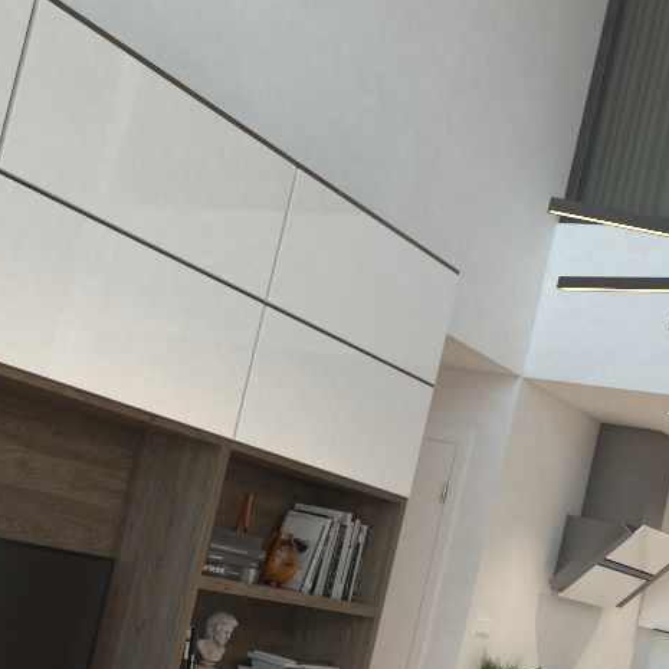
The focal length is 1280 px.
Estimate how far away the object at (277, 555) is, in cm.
400.5
